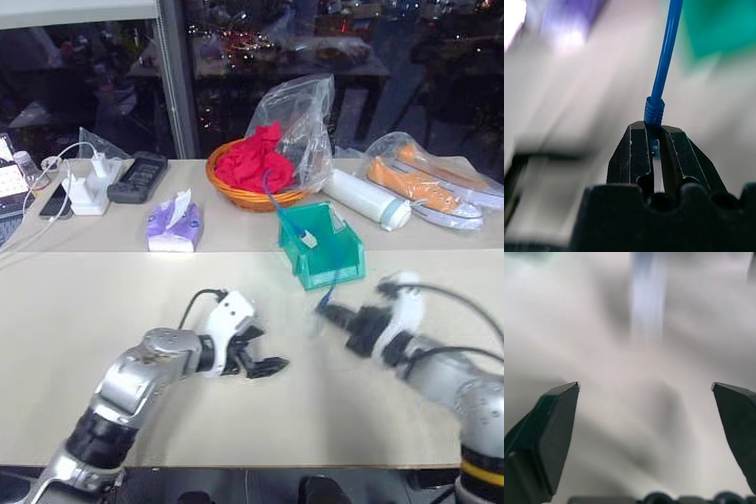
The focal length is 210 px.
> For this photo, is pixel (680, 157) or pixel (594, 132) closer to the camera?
Pixel (680, 157).
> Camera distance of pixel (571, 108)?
258 mm.
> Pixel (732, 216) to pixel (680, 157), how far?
26 mm.
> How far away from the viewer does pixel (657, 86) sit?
88 mm.
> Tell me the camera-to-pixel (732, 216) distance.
50 mm.
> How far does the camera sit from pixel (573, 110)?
254 mm.
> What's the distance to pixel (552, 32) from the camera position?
362 mm.
